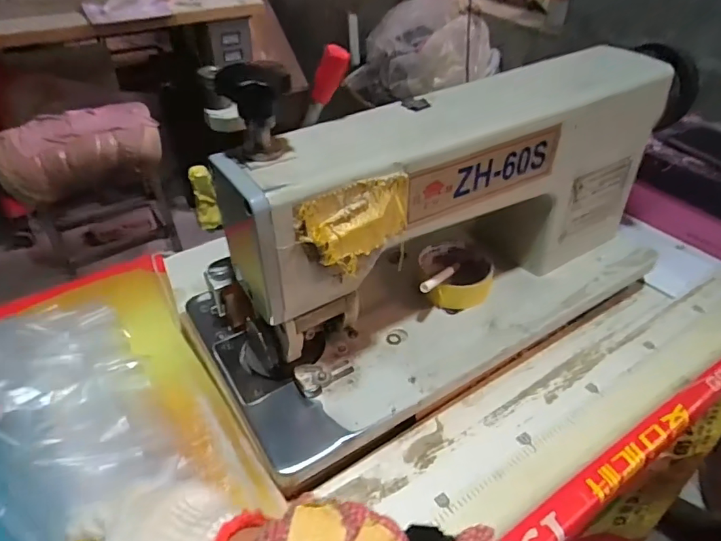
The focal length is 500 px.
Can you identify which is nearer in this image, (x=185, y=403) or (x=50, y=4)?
(x=185, y=403)

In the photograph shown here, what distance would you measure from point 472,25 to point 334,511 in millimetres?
1471

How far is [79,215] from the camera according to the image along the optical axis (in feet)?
5.864

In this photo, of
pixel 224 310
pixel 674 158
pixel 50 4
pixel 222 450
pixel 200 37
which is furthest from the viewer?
pixel 200 37

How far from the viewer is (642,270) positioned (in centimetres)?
59.8

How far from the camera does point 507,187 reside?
1.455ft

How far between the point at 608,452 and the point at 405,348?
204 mm

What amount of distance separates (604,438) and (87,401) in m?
0.469

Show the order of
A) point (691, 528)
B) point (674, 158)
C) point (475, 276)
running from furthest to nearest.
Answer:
point (691, 528) → point (674, 158) → point (475, 276)

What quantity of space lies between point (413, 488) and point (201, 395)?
0.680ft

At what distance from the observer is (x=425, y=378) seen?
454mm

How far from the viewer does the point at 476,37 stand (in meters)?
1.429

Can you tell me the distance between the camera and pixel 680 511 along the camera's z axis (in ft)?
3.660

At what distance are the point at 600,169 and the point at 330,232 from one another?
0.328 meters

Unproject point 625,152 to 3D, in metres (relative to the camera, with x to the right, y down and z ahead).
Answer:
(0.276, -0.123, 0.519)

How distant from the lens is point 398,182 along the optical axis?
1.203 ft

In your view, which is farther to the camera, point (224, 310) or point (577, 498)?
point (224, 310)

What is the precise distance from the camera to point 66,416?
16.76 inches

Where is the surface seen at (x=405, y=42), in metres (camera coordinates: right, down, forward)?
(0.127, -0.648, 1.413)

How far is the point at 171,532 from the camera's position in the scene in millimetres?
268

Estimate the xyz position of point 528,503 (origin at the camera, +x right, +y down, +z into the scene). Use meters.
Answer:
(0.139, 0.192, 0.410)

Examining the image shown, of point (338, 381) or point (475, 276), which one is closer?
point (338, 381)

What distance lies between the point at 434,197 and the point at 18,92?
6.419 ft
